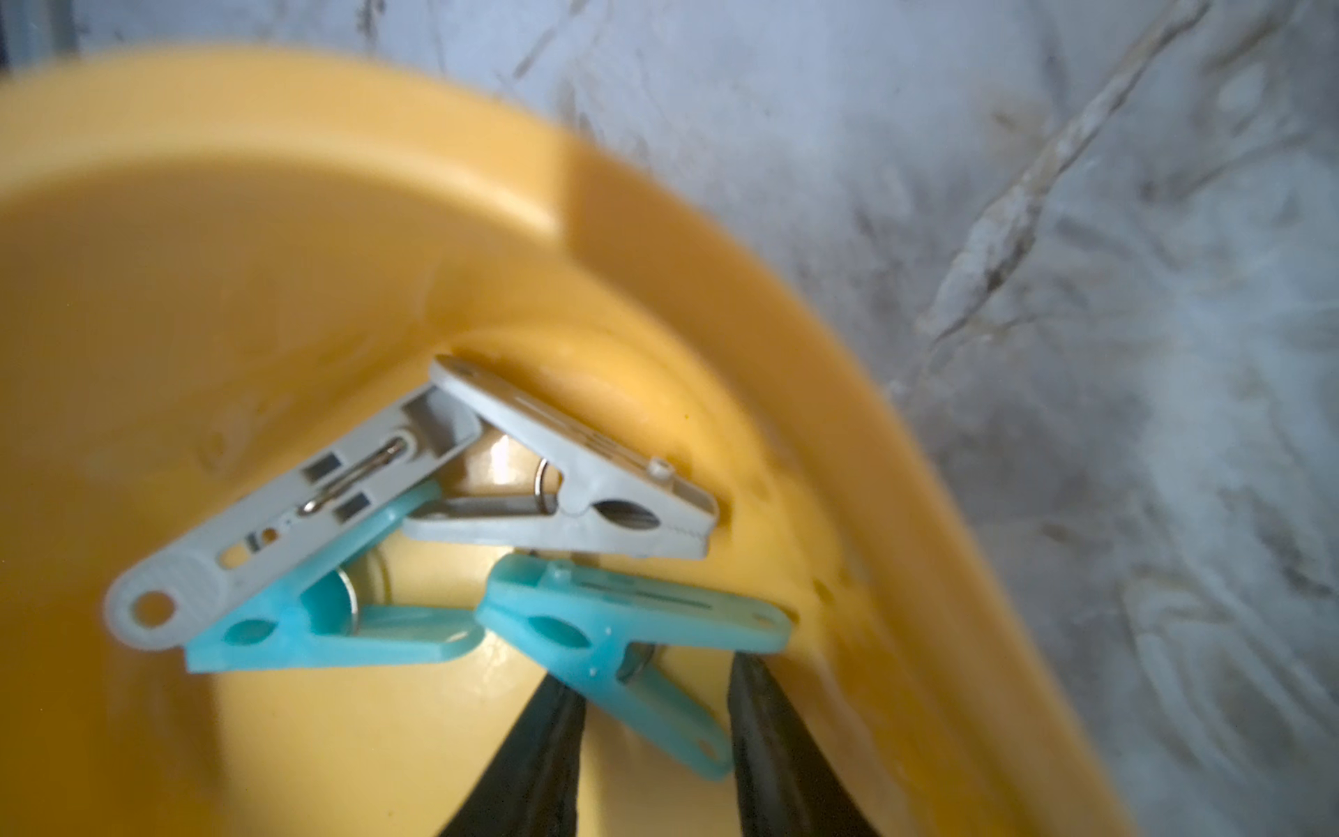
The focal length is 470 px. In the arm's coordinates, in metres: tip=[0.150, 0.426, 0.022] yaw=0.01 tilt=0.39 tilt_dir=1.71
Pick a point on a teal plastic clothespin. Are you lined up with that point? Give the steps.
Teal plastic clothespin: at (588, 620)
Where the gripper would land: (663, 684)
Offset right in the image: about -0.014 m
Offset up in the image: about 0.017 m
Image right, in the arm's axes = (cos(yaw), sin(yaw)) = (cos(0.01), sin(0.01)) = (1.000, 0.010)
Image up, in the arm's axes = (-sin(yaw), cos(yaw)) = (-0.010, 1.000)
Move = offset right * image right + offset up * image up = -0.014 * (1.000, 0.010) + 0.017 * (-0.010, 1.000) = (-0.014, 0.017) m
New position = tip + move = (0.150, 0.426) + (-0.014, 0.017) = (0.136, 0.443) m
Distance to move = sqrt((-0.014)^2 + 0.017^2) = 0.022 m
Lined up (within 0.02 m)? 0.022 >= 0.02, so no
